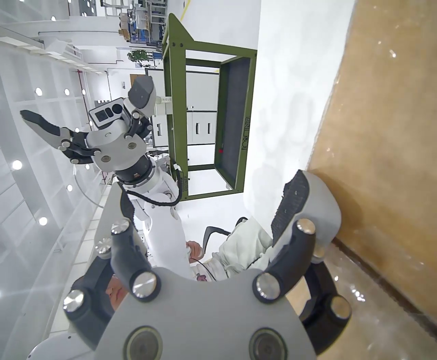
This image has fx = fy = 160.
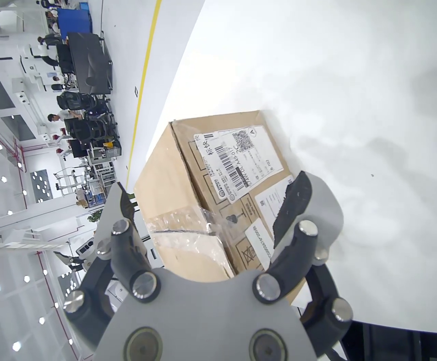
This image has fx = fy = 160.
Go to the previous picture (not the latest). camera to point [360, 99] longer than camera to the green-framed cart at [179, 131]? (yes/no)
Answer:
no
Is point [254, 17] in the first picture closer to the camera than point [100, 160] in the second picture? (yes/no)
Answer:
yes
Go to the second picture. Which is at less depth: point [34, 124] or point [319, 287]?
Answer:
point [319, 287]
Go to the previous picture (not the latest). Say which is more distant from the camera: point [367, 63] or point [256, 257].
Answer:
point [256, 257]
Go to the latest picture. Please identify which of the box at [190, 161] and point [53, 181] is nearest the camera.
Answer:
the box at [190, 161]
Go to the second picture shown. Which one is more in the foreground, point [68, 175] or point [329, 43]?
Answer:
point [329, 43]
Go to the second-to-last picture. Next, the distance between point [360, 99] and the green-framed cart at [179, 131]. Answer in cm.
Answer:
59.0 centimetres
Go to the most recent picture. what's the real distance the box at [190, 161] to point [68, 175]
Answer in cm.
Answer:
657.9 centimetres
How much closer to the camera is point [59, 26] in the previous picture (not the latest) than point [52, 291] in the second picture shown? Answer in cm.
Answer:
116.6 centimetres
